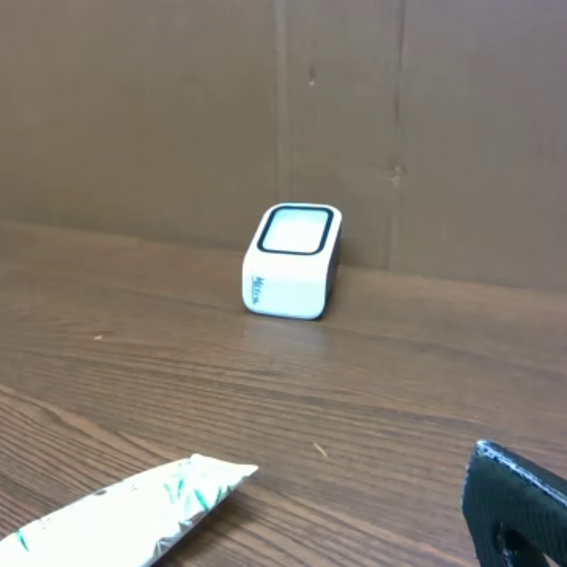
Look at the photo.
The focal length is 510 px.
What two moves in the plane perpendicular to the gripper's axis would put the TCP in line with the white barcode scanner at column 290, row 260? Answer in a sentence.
The sideways and vertical offset from the gripper's axis to the white barcode scanner at column 290, row 260 is 7.5 centimetres to the right and 12.6 centimetres down.
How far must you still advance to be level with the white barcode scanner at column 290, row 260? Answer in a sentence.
The remaining forward travel before the fingers are even with the white barcode scanner at column 290, row 260 is 41.4 centimetres.
